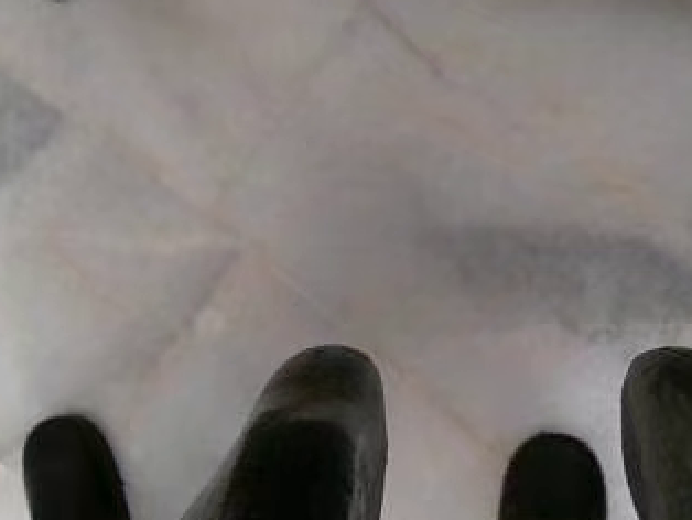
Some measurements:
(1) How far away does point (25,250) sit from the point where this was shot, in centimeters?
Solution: 69.2 centimeters
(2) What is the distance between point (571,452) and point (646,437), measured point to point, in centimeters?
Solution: 52.5 centimeters
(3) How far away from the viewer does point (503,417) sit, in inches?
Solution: 24.0 inches
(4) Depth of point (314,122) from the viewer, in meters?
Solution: 0.660 meters
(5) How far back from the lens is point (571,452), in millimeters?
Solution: 589 millimeters
